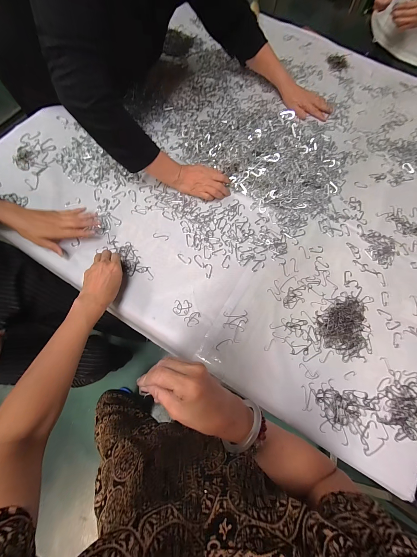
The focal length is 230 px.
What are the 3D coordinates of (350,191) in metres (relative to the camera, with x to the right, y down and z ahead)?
(0.392, -0.240, 0.625)

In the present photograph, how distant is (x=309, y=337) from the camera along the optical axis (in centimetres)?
49.0

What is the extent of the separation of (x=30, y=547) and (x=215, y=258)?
0.478m

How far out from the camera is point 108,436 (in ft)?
1.802

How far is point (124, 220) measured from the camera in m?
0.562

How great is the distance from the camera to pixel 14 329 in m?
0.562

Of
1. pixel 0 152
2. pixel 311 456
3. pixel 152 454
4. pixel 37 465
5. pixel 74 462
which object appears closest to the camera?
pixel 37 465

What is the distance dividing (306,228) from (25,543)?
661mm

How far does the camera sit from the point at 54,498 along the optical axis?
3.045 ft

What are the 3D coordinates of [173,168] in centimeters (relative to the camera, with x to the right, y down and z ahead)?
(-8.7, -27.4, 56.2)

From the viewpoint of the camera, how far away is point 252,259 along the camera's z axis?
0.547 metres

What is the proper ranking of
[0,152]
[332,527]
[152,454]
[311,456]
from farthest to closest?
[0,152], [152,454], [311,456], [332,527]

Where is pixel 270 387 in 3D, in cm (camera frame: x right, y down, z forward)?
(12.3, 21.7, 44.8)

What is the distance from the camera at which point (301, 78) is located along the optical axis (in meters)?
0.769

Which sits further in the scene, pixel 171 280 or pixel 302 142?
pixel 302 142

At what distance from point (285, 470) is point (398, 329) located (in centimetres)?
41.2

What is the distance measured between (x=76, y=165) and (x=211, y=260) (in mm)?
456

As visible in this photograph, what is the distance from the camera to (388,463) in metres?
0.416

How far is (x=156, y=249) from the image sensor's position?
542 millimetres

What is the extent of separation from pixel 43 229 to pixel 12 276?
172mm

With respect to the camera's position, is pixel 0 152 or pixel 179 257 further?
pixel 0 152

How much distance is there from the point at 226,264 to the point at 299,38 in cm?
94.7
